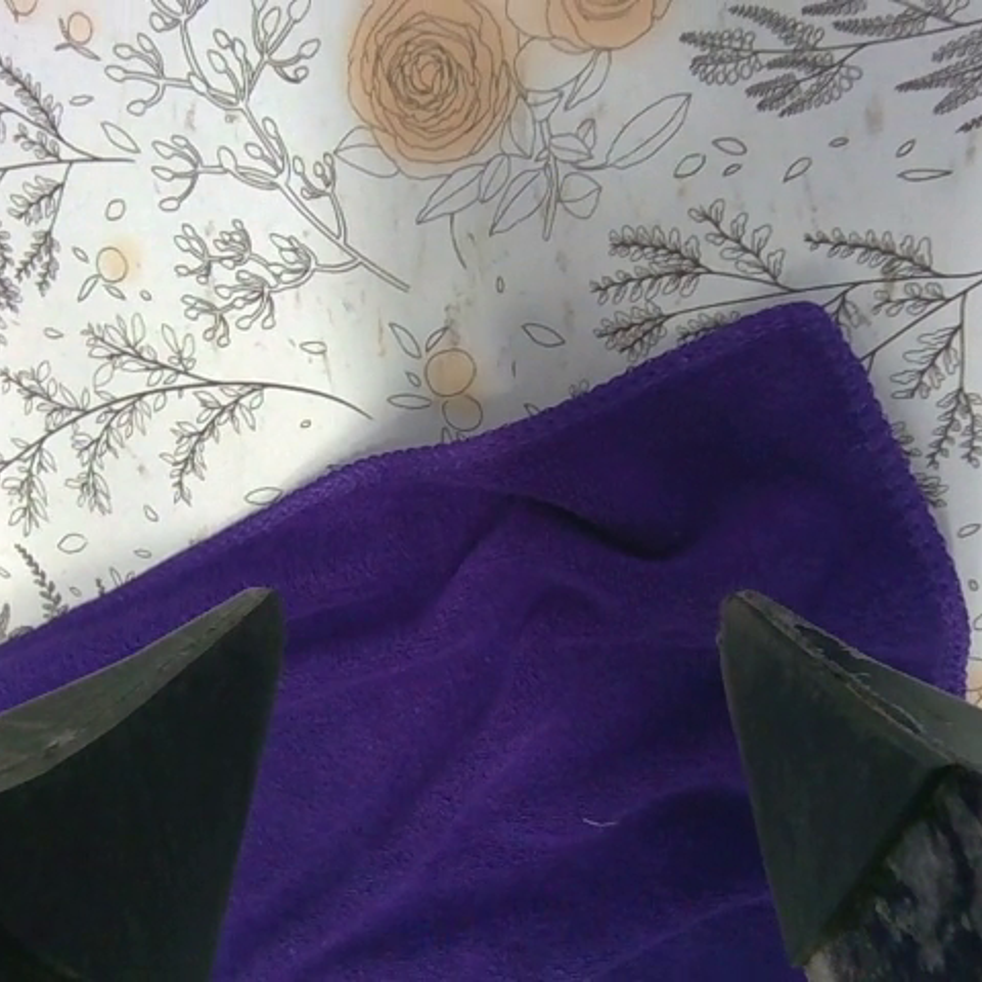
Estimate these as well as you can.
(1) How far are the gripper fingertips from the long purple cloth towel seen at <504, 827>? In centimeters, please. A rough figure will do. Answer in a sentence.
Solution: The gap between the jaw tips and the long purple cloth towel seen at <504, 827> is about 11 centimeters.
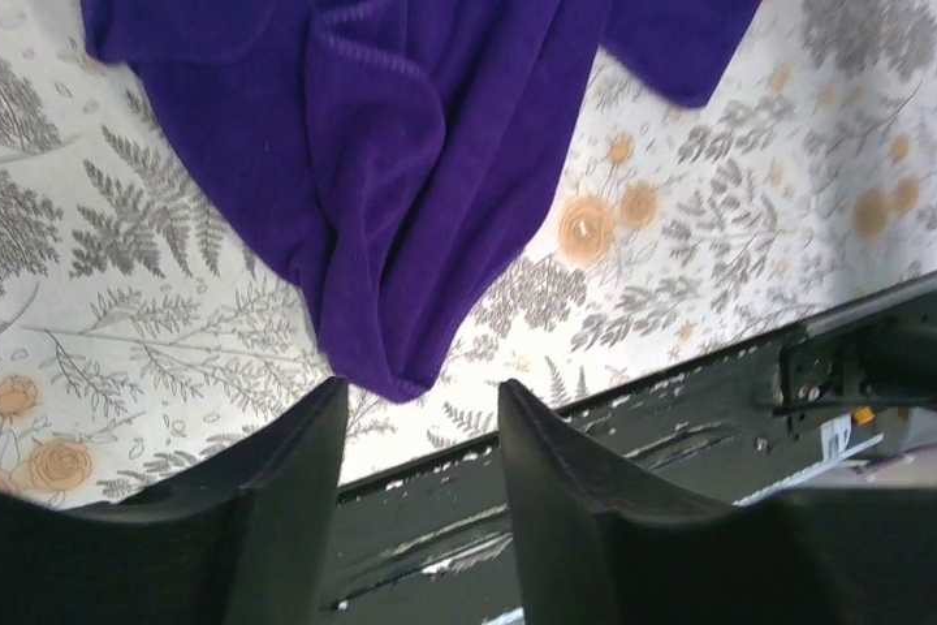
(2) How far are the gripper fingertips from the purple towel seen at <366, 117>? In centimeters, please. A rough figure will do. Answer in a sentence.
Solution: The gap between the jaw tips and the purple towel seen at <366, 117> is about 17 centimeters.
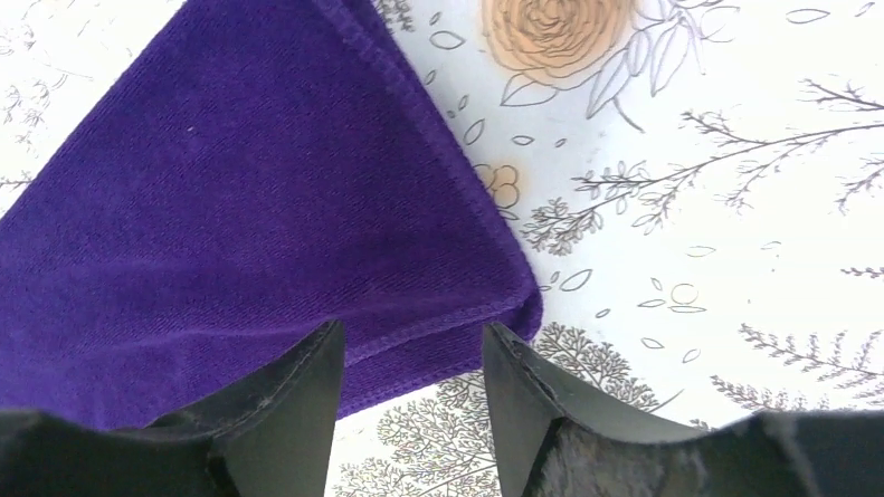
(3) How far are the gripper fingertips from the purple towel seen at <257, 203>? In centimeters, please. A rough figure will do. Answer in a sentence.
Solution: The gap between the jaw tips and the purple towel seen at <257, 203> is about 7 centimeters.
